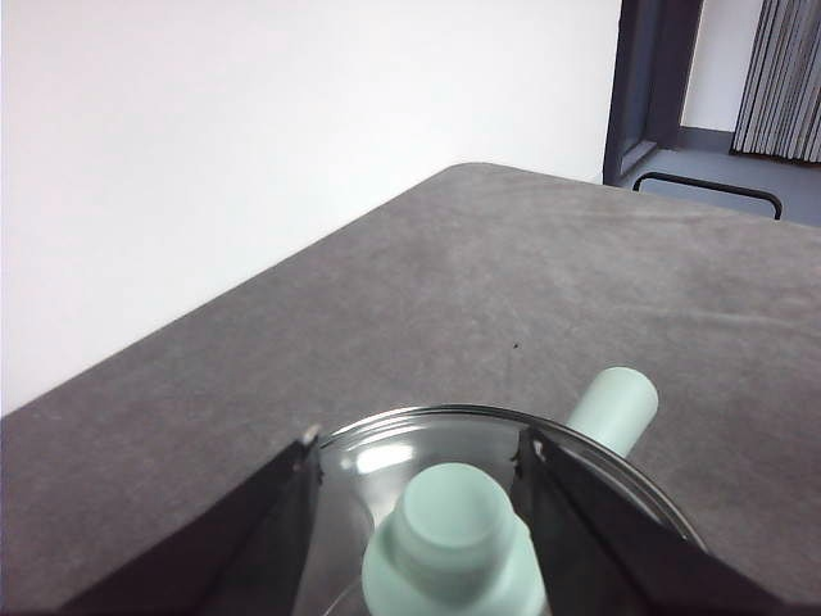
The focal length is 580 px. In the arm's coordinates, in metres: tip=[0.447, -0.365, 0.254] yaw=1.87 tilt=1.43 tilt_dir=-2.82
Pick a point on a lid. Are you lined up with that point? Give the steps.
Lid: pixel (372, 456)
Going straight down, the gripper lands at: (439, 560)
Offset right in the picture ≈ -0.027 m
Offset up in the picture ≈ 0.081 m
Picture right, in the arm's axes = (cos(yaw), sin(yaw)) = (cos(1.87), sin(1.87)) = (-0.295, 0.956)
Picture up, in the arm's axes = (-sin(yaw), cos(yaw)) = (-0.956, -0.295)
Move = offset right × picture right + offset up × picture up = -0.027 × (-0.295, 0.956) + 0.081 × (-0.956, -0.295) = (-0.069, -0.050) m
Target = tip + move = (0.447, -0.365) + (-0.069, -0.050) = (0.378, -0.415) m
Length of the move = √((-0.069)² + (-0.050)²) = 0.085 m
Lined up (within 0.02 m)? 0.085 ≥ 0.02, so no
